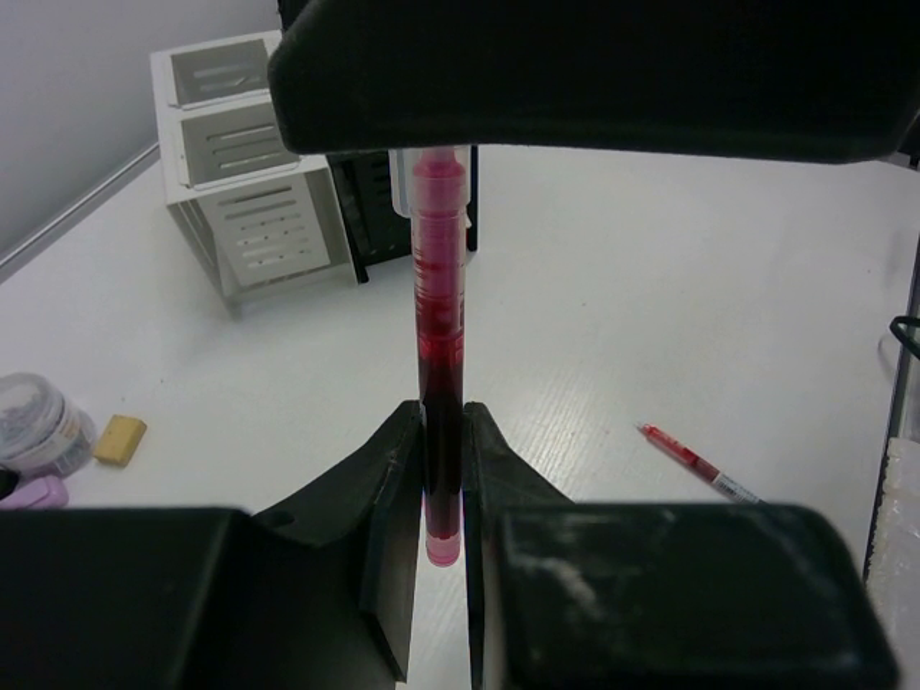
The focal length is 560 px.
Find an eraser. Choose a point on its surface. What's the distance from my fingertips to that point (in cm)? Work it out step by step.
Where the fingertips would meet: pixel (441, 413), depth ≈ 14.9 cm
Eraser: pixel (122, 434), depth ≈ 39.8 cm
Ahead = object depth - fingertip depth = 39.8 - 14.9 = 24.9 cm
Right of the fingertips ≈ -23.8 cm
Down from the fingertips ≈ 4.3 cm
Distance = √(ahead² + right² + down²) = √(24.9² + (-23.8)² + 4.3²) = 34.7 cm
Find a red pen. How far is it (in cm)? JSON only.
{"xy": [659, 439], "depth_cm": 39.9}
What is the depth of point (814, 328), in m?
0.452
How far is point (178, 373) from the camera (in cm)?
43.9
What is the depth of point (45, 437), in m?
0.366
